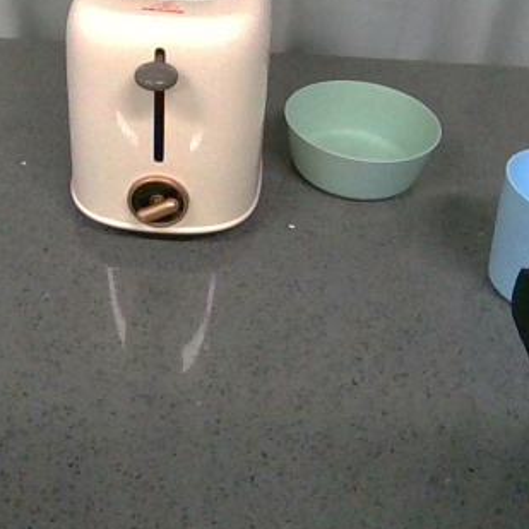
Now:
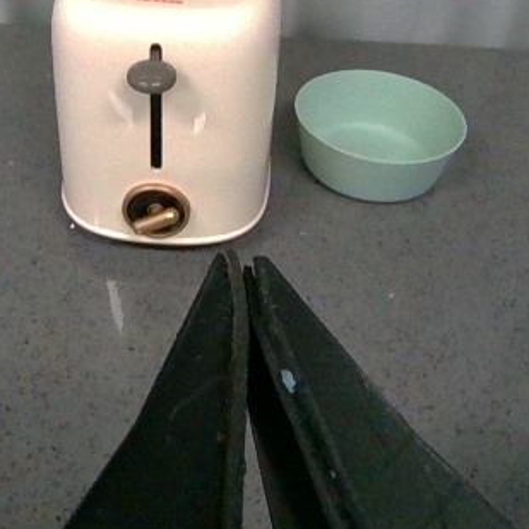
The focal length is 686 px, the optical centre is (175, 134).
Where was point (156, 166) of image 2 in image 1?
[159, 160]
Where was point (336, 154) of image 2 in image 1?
[322, 155]
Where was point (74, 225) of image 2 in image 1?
[82, 216]
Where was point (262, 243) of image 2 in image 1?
[254, 234]
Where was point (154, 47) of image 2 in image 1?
[159, 51]
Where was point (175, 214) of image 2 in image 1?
[175, 204]
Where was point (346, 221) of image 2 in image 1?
[331, 216]
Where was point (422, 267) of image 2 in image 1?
[399, 257]
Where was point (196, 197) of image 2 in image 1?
[194, 189]
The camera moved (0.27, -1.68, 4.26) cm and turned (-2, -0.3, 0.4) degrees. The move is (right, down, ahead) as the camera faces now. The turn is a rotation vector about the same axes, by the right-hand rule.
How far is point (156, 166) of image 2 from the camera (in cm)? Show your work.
In image 1: (159, 160)
Lens distortion: small
Corrected for the turn = (159, 160) rotated by (2, 0.3, -0.4) degrees = (163, 136)
Disparity in y = 136 − 166 = -30 px
Pixels from centre = 136 − 134 = 2 px
Depth = (focal length × move down − pixels from centre × move ahead) ÷ disparity = (686 × (-1.68) − 2 × 4.26) ÷ (-30) = (-1152.48 − 8.52) ÷ (-30) = -1161 ÷ (-30) = 38.7 cm
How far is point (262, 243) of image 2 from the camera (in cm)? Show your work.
In image 1: (254, 234)
Lens distortion: small
Corrected for the turn = (254, 234) rotated by (2, 0.3, -0.4) degrees = (258, 209)
Disparity in y = 209 − 243 = -34 px
Pixels from centre = 209 − 134 = 75 px
Depth = (focal length × move down − pixels from centre × move ahead) ÷ disparity = (686 × (-1.68) − 75 × 4.26) ÷ (-34) = (-1152.48 − 319.5) ÷ (-34) = -1471.98 ÷ (-34) = 43.3 cm
